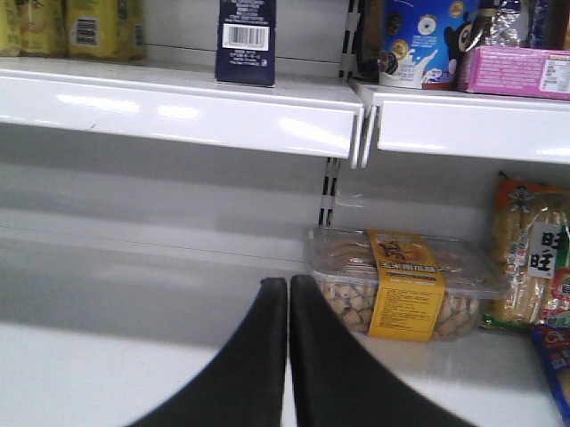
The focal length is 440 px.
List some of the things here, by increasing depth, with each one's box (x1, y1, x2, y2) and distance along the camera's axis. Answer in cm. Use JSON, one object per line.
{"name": "black package", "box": [216, 0, 276, 86], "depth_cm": 29.9}
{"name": "pink box", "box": [458, 46, 570, 100], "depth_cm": 32.8}
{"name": "blue canister", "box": [379, 0, 479, 89], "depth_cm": 36.5}
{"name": "yellow package", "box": [0, 0, 21, 57], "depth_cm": 38.9}
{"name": "yellow package", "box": [16, 0, 66, 57], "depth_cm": 42.8}
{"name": "yellow package", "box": [66, 0, 132, 60], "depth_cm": 47.1}
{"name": "black package", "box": [354, 0, 383, 82], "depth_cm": 48.7}
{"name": "blue snack bag", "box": [531, 325, 570, 427], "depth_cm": 50.4}
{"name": "clear plastic nut container", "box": [304, 227, 509, 341], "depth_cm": 53.0}
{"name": "yellow package", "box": [129, 0, 147, 60], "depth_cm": 55.8}
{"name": "yellow package", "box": [482, 180, 570, 333], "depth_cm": 56.2}

